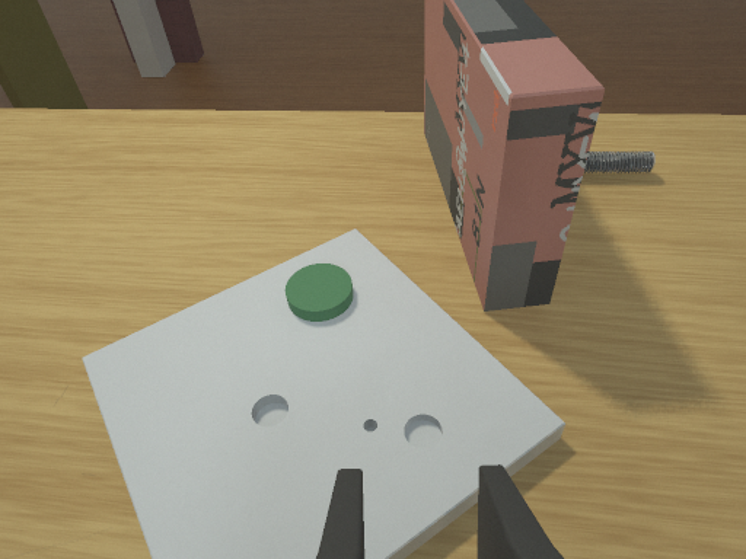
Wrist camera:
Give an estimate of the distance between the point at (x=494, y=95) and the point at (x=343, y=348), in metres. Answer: 0.11 meters
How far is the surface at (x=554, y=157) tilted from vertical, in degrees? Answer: 0 degrees
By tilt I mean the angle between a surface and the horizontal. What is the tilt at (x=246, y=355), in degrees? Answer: 0 degrees
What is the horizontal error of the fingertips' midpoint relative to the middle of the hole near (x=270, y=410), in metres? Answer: 0.08 meters
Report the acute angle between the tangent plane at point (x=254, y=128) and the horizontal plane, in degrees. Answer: 0 degrees
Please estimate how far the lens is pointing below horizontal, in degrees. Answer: 45 degrees
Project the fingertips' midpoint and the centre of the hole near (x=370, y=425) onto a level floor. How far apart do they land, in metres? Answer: 0.05 meters
